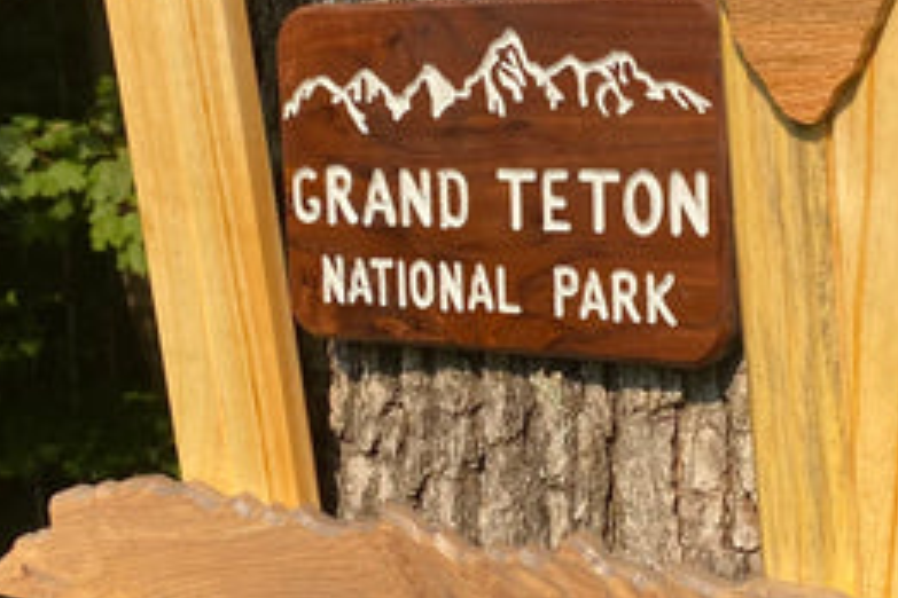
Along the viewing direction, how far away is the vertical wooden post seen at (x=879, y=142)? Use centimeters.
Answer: 57.1 cm
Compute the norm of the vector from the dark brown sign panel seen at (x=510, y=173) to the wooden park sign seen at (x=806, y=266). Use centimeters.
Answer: 9.7 cm
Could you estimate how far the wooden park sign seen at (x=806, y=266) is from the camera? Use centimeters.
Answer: 58.5 cm
